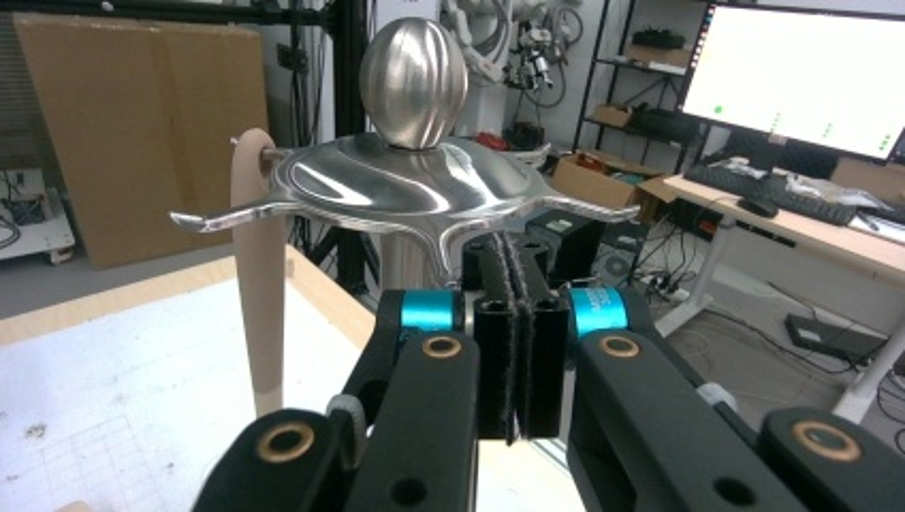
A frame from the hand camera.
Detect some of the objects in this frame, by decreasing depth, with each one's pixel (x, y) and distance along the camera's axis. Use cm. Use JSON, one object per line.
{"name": "open cardboard box", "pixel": [620, 182], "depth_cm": 248.5}
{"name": "large cardboard box", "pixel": [141, 118], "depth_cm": 167.5}
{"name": "black keyboard", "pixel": [771, 188], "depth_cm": 140.1}
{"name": "computer monitor", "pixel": [829, 80], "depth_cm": 128.0}
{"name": "black computer mouse", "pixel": [763, 208], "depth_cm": 125.5}
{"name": "wooden desk", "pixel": [882, 259], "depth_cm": 107.4}
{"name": "wooden desk", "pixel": [517, 476], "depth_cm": 49.7}

